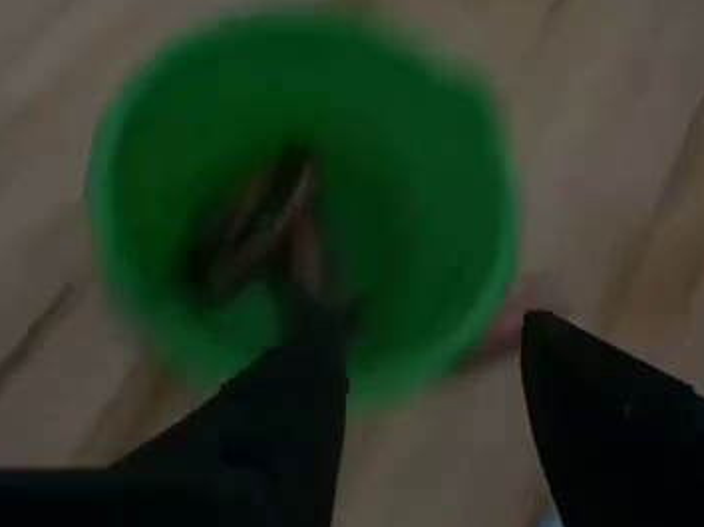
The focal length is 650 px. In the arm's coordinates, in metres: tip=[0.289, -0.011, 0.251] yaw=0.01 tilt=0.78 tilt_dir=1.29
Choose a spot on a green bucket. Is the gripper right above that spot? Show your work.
Green bucket: at (301, 189)
Where the gripper would land: (273, 446)
Offset right in the picture ≈ 0.000 m
Offset up in the picture ≈ 0.124 m
Picture right, in the arm's axes = (cos(yaw), sin(yaw)) = (cos(0.01), sin(0.01)) = (1.000, 0.010)
Picture up, in the arm's axes = (-sin(yaw), cos(yaw)) = (-0.010, 1.000)
Move = offset right * picture right + offset up * picture up = 0.000 * (1.000, 0.010) + 0.124 * (-0.010, 1.000) = (-0.001, 0.124) m
Target = tip + move = (0.289, -0.011) + (-0.001, 0.124) = (0.288, 0.113) m
Length of the move = sqrt((-0.001)^2 + 0.124^2) = 0.124 m
Lined up (within 0.02 m)? 0.124 >= 0.02, so no
